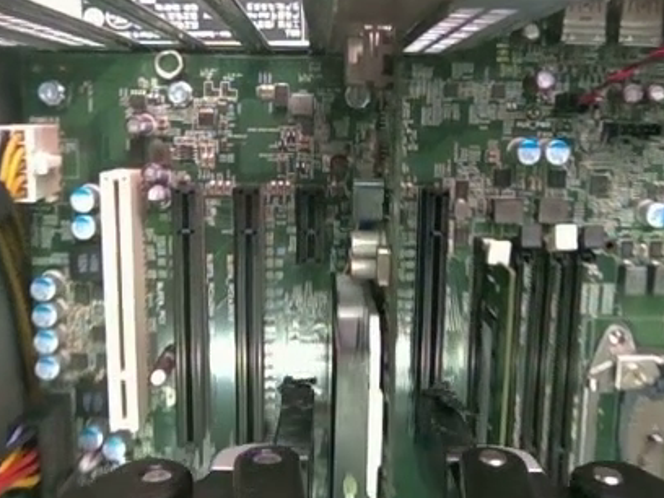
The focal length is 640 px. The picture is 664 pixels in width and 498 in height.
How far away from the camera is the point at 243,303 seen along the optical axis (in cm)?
22.1

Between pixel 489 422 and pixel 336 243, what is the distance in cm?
8.4

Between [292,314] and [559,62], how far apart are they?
0.12 m

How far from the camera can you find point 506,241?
200 mm

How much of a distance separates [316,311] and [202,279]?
4.0 centimetres

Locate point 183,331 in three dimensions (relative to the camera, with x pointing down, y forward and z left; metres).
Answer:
(0.028, 0.221, 0.051)

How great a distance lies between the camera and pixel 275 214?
0.21m

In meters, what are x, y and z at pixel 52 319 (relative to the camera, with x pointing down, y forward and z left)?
(0.023, 0.216, 0.093)

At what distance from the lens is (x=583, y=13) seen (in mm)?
189

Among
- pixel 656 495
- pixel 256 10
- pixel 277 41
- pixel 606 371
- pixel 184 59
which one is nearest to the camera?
pixel 656 495

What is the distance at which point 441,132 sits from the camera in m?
0.21

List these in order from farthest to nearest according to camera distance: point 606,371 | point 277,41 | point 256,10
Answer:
point 606,371 → point 277,41 → point 256,10

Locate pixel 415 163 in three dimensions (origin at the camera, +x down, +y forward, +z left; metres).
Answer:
(-0.029, 0.213, -0.028)

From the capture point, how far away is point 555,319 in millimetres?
223

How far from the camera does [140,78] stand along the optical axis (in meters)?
0.21

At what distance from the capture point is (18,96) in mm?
206

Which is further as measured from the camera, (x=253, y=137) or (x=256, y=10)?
(x=253, y=137)

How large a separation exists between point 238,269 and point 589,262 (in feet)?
0.40

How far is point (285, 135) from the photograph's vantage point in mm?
211

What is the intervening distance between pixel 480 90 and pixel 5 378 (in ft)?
0.60

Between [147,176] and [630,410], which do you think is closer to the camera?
[147,176]

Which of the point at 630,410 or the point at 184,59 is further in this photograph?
the point at 630,410

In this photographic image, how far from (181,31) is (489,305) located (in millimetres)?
133
